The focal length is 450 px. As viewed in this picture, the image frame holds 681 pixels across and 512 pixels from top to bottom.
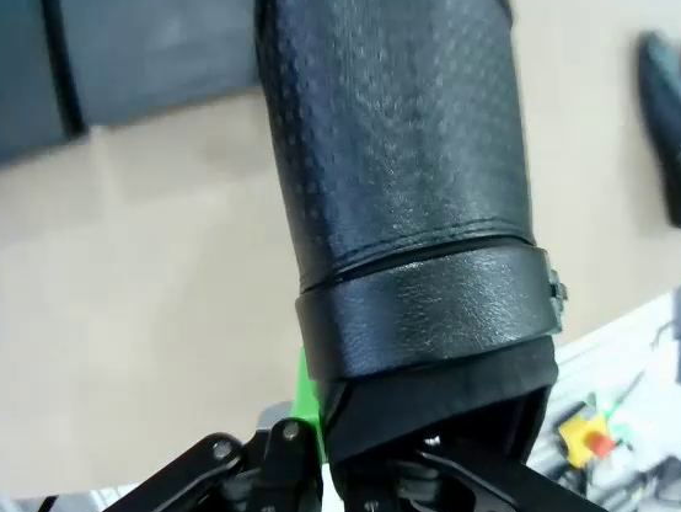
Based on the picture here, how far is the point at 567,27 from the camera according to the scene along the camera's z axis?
42.9 centimetres

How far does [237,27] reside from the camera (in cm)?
29.3

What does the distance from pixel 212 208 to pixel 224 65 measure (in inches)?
5.03

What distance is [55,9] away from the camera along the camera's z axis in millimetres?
251

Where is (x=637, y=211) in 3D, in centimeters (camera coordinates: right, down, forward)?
(38.3, -5.6, 48.4)

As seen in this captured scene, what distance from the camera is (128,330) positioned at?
37.4 cm

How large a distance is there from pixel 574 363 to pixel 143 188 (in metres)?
0.674

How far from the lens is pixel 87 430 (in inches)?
14.81

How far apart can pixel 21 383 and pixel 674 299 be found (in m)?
1.043

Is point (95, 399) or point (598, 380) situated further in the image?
point (598, 380)

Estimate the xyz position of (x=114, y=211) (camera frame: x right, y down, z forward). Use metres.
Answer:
(-0.199, -0.039, 0.358)

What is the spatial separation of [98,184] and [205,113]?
0.115m

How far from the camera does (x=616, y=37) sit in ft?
1.465

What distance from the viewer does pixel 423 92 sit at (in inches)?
3.87

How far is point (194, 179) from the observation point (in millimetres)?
370

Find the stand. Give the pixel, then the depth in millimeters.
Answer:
(116, 47), 274 millimeters

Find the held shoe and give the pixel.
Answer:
[397,171]

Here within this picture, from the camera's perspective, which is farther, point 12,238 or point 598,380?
point 598,380
